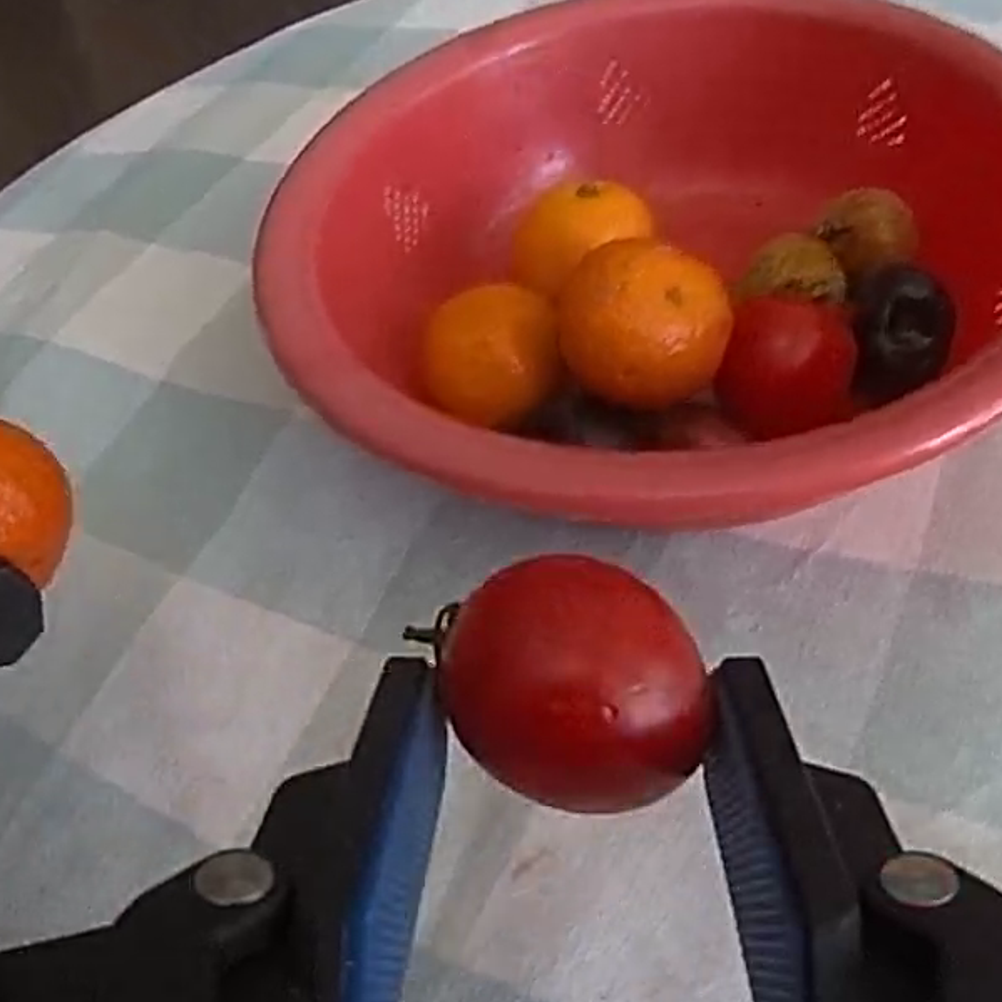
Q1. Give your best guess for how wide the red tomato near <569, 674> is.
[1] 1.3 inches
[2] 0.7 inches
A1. [1] 1.3 inches

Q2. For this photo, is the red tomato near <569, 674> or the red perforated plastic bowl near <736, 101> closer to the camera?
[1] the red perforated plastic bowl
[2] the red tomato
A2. [2] the red tomato

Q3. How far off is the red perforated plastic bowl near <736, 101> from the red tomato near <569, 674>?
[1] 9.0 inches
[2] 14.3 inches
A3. [1] 9.0 inches

